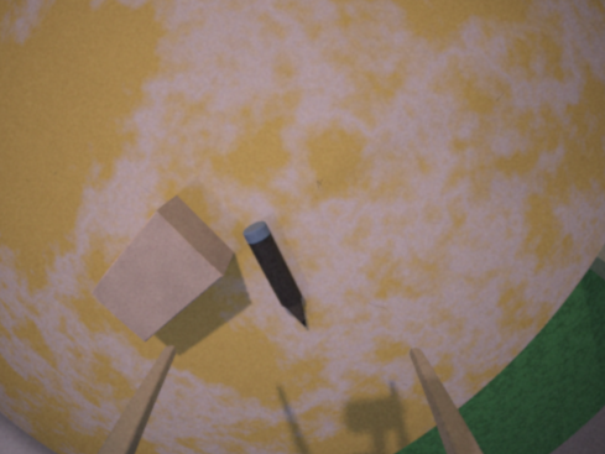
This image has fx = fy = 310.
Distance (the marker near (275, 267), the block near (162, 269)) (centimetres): 7.2
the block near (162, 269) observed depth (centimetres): 17.7
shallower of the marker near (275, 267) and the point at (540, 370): marker near (275, 267)
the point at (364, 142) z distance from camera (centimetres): 18.5
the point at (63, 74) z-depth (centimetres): 16.1
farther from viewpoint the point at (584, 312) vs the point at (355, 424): point at (584, 312)
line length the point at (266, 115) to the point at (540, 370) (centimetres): 242.2
